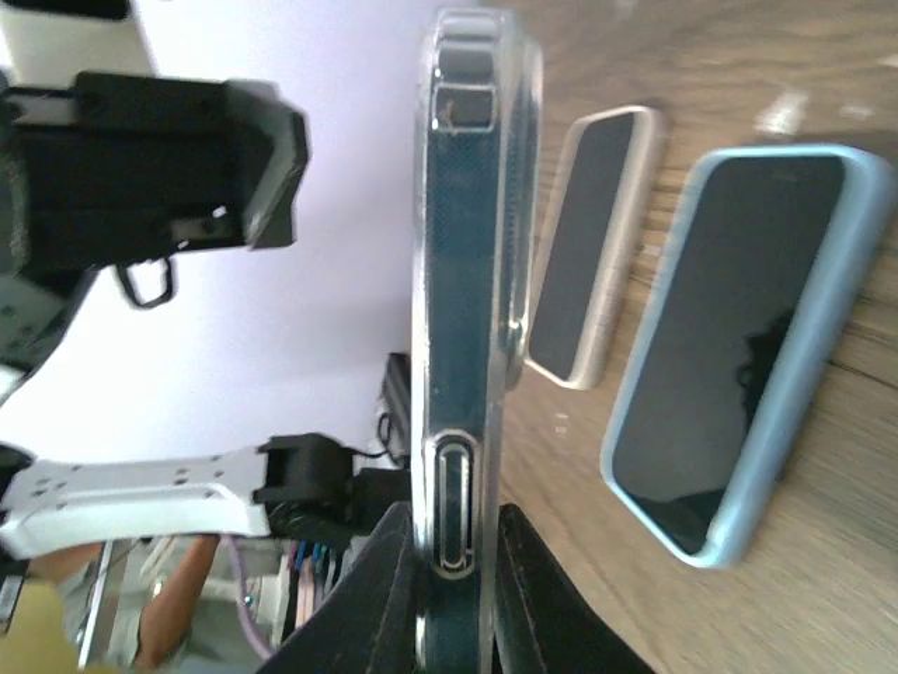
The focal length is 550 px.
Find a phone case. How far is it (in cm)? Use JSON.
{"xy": [865, 204], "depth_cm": 16.0}
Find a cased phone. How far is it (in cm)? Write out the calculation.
Location: (778, 228)
Opposite edges: (651, 531), (810, 145)
Span in pixels = √((810 − 651)² + (531 − 145)²) = 417 px
True span ≈ 15.1 cm
Depth = focal length × true span ÷ span in pixels = 550 × 15.1 ÷ 417 = 19.9 cm
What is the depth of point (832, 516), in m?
0.166
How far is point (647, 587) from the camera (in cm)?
23.5
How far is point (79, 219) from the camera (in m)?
0.199
